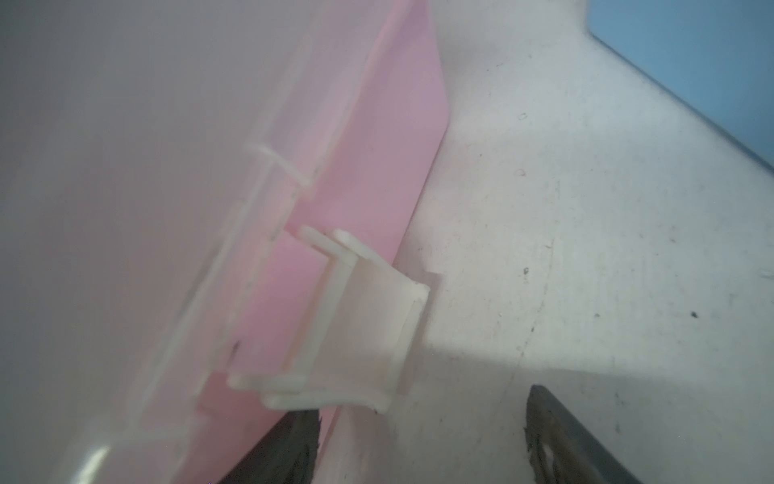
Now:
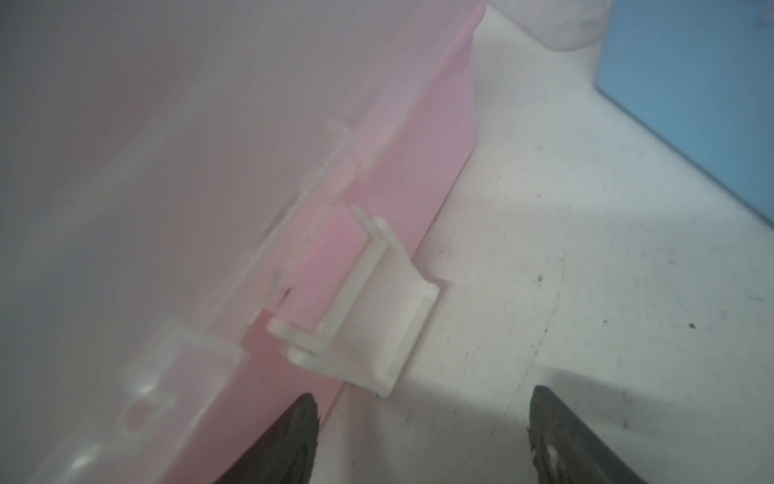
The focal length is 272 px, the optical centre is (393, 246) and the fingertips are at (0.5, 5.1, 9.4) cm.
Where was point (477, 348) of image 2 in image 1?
[461, 353]
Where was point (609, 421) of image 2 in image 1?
[601, 424]
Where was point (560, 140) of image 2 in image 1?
[547, 102]
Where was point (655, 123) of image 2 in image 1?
[654, 72]
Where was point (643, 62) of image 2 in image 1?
out of view
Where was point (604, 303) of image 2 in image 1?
[596, 294]
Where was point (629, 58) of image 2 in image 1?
out of view
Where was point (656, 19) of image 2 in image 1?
out of view
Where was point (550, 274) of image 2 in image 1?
[536, 266]
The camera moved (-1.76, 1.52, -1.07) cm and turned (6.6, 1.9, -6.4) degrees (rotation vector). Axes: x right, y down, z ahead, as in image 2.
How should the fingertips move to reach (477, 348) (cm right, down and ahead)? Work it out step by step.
In image 1: (461, 353)
Lens distortion: small
Corrected for the turn = (461, 353) rotated by (-6.6, -1.9, 6.4) degrees = (440, 397)
Shift in y = 397 - 348 = 49 px
Pixels from centre = 397 - 246 = 151 px
Depth = (focal length * move down - pixels from centre * move ahead) / shift = (272 * 1.52 - 151 * (-1.07)) / 49 = (413.44 - (-161.57)) / 49 = 575.01 / 49 = 11.7 cm
Right of the camera ~ 3.6 cm
Down from the camera ~ 4.1 cm
From the fingertips = (right, down, depth) - fingertips = (3.6, 4.1, 11.7) - (0.5, 5.1, 9.4) = (3.1, -1.0, 2.3) cm
Between the fingers? no
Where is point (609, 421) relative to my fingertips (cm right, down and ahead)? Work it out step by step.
In image 1: (601, 424)
Lens distortion: small
Corrected for the turn = (601, 424) rotated by (-6.6, -1.9, 6.4) degrees = (581, 491)
Shift in y = 491 - 421 = 70 px
Pixels from centre = 491 - 246 = 245 px
Depth = (focal length * move down - pixels from centre * move ahead) / shift = (272 * 1.52 - 245 * (-1.07)) / 70 = (413.44 - (-262.15)) / 70 = 675.59 / 70 = 9.7 cm
Right of the camera ~ 7.7 cm
Down from the camera ~ 5.8 cm
From the fingertips = (right, down, depth) - fingertips = (7.7, 5.8, 9.7) - (0.5, 5.1, 9.4) = (7.2, 0.7, 0.3) cm
Between the fingers? no
